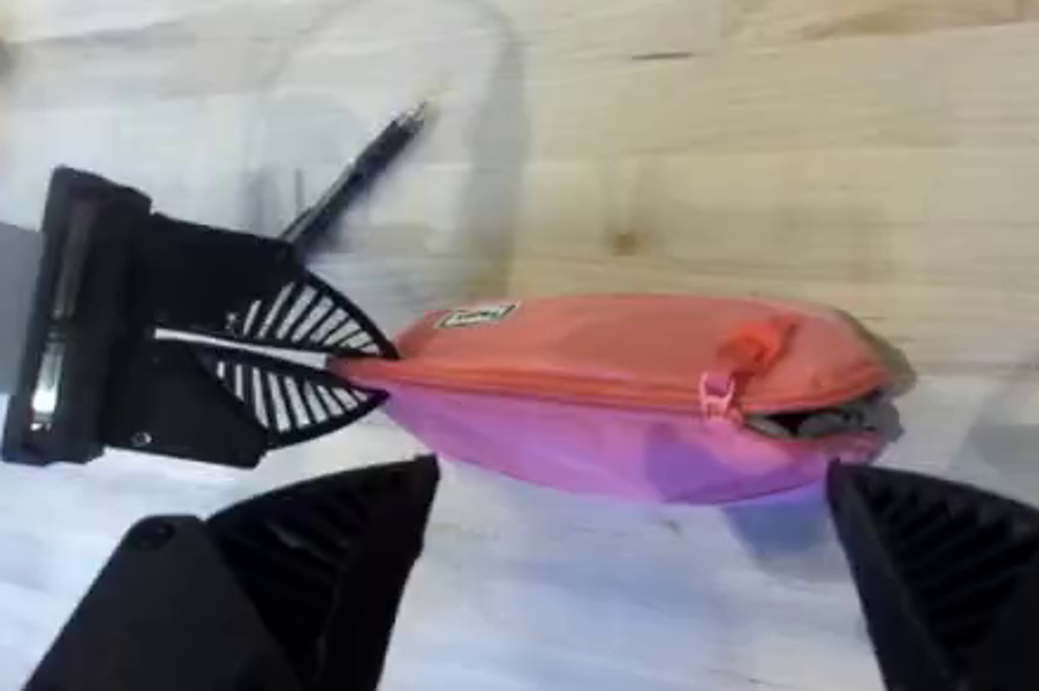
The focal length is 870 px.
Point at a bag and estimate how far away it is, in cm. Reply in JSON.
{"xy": [647, 398], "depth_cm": 30.0}
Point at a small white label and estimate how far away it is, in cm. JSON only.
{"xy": [483, 315], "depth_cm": 37.4}
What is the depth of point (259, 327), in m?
0.330
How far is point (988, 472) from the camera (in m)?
0.339
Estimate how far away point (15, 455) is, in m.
0.286
